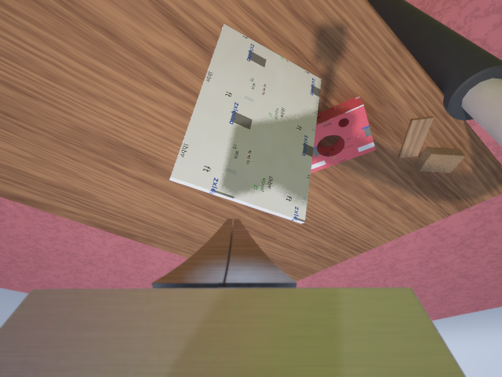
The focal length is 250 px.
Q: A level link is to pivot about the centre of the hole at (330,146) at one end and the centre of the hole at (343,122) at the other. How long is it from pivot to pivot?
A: 2 inches
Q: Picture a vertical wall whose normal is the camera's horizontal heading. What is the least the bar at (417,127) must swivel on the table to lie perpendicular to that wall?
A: 11°
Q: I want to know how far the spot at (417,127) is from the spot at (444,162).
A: 4 inches
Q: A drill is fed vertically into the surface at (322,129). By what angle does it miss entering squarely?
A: 0°
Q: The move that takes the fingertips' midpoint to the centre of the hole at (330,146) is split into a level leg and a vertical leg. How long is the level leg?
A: 9 inches
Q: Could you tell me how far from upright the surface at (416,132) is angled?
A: 90°
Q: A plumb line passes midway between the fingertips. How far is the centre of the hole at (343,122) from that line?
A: 8 inches
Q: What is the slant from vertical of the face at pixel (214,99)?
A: 22°
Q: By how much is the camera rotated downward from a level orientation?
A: 42°
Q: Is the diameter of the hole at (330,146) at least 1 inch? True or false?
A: true
